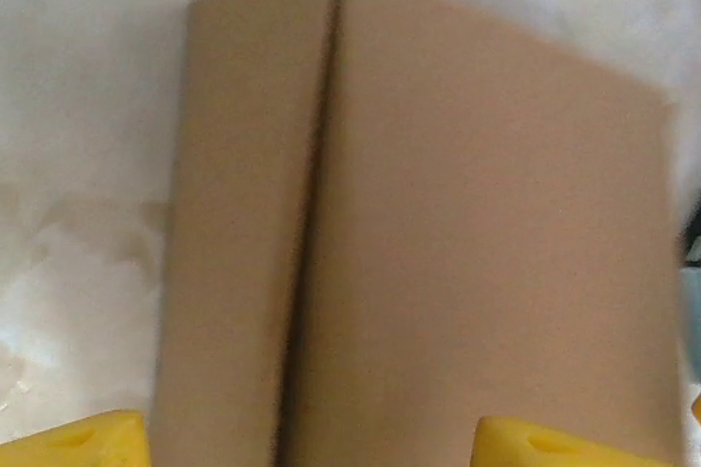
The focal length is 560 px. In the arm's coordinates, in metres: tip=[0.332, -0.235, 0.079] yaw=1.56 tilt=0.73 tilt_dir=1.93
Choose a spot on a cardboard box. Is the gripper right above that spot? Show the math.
Cardboard box: pixel (488, 272)
Where the gripper would land: (227, 386)
Error right in the picture ≈ 0.056 m
Error up in the picture ≈ 0.020 m
Picture right, in the arm's axes = (cos(yaw), sin(yaw)) = (cos(1.56), sin(1.56)) = (0.011, 1.000)
Picture up, in the arm's axes = (-sin(yaw), cos(yaw)) = (-1.000, 0.011)
Move = error right × picture right + error up × picture up = 0.056 × (0.011, 1.000) + 0.020 × (-1.000, 0.011) = (-0.019, 0.056) m
Target = tip + move = (0.332, -0.235) + (-0.019, 0.056) = (0.313, -0.179) m
Length of the move = √((-0.019)² + 0.056²) = 0.059 m
Lined up (within 0.02 m)? 0.059 ≥ 0.02, so no
